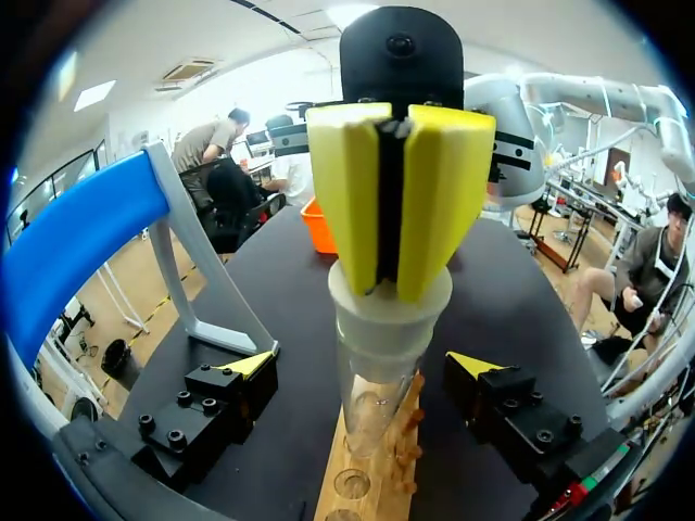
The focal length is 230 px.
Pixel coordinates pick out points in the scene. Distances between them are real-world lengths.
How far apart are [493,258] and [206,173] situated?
4.113ft

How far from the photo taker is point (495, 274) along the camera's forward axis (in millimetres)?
394

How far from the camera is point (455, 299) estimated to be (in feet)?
1.132

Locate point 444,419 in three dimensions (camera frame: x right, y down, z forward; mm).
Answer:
(91, 157, 195)

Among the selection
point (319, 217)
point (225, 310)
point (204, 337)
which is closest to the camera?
point (204, 337)

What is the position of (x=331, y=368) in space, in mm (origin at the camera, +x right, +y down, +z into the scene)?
(-32, 115, 256)

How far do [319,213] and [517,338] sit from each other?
45.0 cm

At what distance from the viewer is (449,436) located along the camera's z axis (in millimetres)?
178

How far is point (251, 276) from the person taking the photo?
0.402 meters

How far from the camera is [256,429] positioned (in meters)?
0.187

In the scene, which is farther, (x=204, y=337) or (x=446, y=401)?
(x=204, y=337)

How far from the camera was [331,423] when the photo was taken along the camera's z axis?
19.9 cm

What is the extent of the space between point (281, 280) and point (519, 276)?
462 millimetres

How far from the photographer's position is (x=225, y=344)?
0.266 meters

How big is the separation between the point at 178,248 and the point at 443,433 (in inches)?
119.75

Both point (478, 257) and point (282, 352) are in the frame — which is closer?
point (282, 352)

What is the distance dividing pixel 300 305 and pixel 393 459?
0.829ft

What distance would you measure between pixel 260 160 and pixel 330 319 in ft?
7.270

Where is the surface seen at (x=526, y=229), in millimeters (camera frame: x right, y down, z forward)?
(2104, -528, 2304)

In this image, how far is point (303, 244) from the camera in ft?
1.602

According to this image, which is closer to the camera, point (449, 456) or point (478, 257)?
point (449, 456)

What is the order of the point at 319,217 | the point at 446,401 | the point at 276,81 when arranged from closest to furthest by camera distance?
the point at 446,401 < the point at 319,217 < the point at 276,81

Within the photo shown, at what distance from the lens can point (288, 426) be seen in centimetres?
19.4
